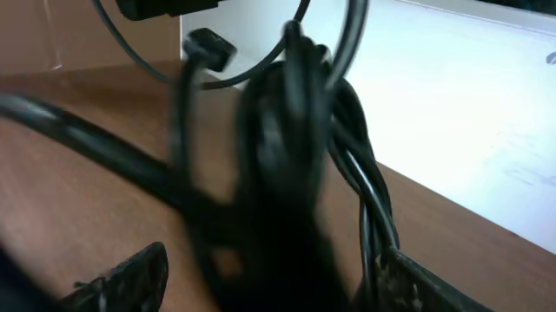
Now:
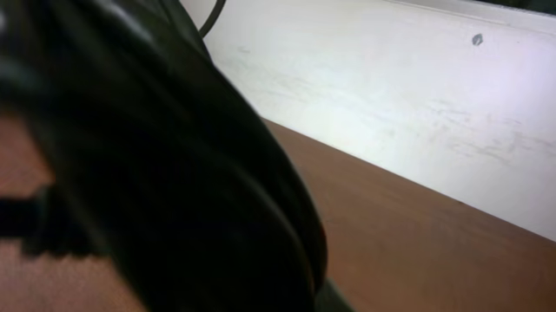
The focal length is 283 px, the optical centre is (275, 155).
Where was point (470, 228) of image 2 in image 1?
[524, 263]
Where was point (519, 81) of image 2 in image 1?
out of view
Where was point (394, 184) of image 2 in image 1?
[439, 205]
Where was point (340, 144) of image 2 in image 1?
[382, 157]
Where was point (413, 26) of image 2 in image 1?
[477, 41]
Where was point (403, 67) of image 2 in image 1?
[461, 83]
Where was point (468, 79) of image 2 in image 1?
[537, 100]
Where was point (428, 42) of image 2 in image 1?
[493, 58]
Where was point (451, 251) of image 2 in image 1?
[500, 286]
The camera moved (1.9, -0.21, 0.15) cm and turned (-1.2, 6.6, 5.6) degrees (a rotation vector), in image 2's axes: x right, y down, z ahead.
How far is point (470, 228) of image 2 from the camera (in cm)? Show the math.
Same point in image 1: (524, 263)
Lens distortion: small
With the camera's turn undone = (524, 263) rotated by (1.2, -6.6, -5.6) degrees = (478, 226)
Disparity in x = 478 − 470 = 8 px, too small to triangulate
Estimated depth ≈ 58.8 cm
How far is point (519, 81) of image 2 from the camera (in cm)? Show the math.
Same point in image 1: out of view, so can't triangulate
Estimated depth ≈ 52.4 cm
